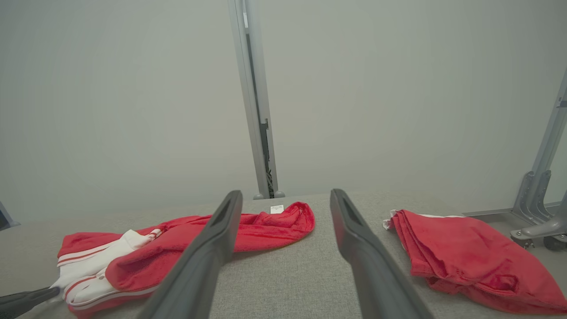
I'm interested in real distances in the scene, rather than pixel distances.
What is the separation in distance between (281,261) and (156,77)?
2.074 feet

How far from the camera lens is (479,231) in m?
0.273

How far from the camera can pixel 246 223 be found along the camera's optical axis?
13.30 inches

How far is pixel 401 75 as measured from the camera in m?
0.641

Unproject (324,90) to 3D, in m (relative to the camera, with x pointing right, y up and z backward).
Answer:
(0.124, 0.257, -0.657)

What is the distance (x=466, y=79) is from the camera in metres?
0.644

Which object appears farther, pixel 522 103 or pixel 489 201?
pixel 489 201

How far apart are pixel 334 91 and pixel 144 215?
59.6 cm

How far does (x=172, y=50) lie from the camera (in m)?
0.601

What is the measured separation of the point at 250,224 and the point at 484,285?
11.04 inches

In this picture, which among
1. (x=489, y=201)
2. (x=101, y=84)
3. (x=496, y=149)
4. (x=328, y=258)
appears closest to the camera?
(x=328, y=258)

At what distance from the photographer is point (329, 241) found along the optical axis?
12.70 inches

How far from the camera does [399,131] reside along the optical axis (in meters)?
0.706

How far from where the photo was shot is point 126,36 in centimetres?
58.1

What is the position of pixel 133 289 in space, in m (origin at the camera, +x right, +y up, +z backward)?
(-0.154, -0.117, -0.222)

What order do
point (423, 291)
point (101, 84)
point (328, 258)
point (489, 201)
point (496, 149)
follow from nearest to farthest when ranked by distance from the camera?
point (423, 291) → point (328, 258) → point (101, 84) → point (496, 149) → point (489, 201)

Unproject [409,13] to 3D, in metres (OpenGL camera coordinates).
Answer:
(0.344, 0.442, -0.582)

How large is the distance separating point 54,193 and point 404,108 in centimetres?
121.0

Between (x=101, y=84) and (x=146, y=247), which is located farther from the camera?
(x=101, y=84)

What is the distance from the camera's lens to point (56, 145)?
0.677 meters

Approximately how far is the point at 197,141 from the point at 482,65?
2.954 ft

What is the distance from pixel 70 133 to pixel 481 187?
1.409 m

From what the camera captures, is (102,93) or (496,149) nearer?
(102,93)
